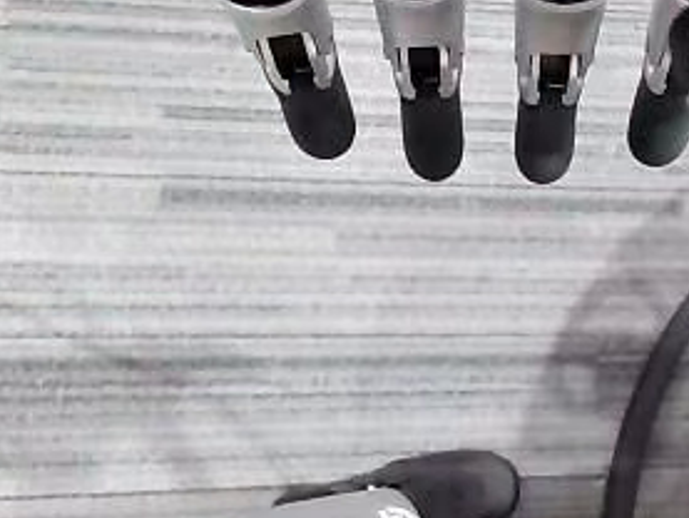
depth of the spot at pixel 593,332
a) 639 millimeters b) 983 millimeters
a
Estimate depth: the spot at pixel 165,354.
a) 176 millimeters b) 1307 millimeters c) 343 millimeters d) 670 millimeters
d
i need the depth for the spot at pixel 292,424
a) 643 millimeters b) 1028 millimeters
a
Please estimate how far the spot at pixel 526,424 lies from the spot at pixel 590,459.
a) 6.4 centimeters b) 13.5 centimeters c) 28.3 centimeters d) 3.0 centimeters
a
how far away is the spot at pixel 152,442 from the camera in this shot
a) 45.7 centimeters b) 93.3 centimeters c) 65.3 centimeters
c
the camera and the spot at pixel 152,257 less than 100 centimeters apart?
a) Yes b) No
a
